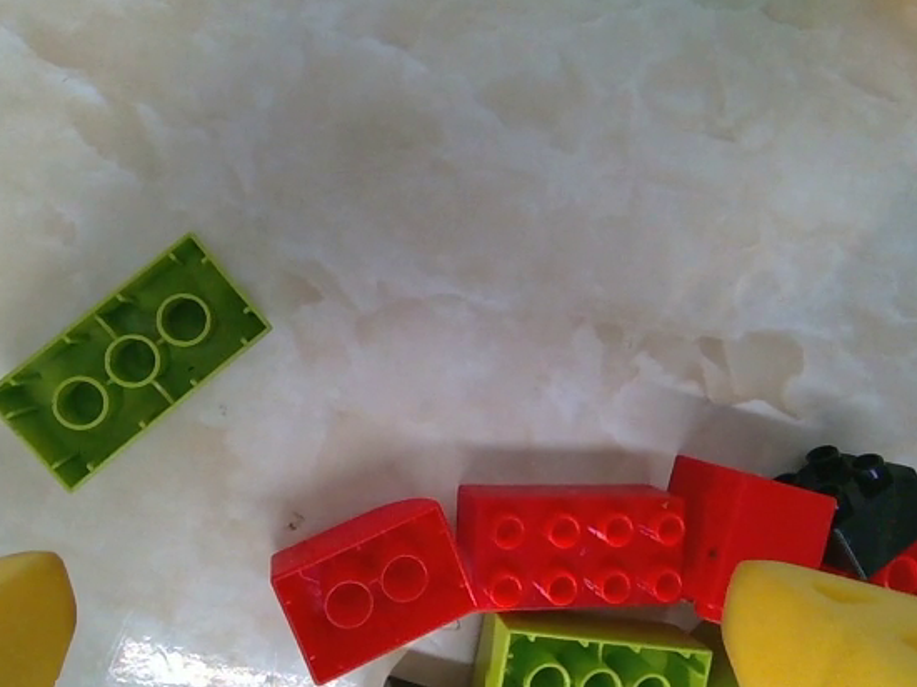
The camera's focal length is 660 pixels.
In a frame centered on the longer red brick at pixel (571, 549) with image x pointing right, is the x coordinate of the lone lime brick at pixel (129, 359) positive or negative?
negative
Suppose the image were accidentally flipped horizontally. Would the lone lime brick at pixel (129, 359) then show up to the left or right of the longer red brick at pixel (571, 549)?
right
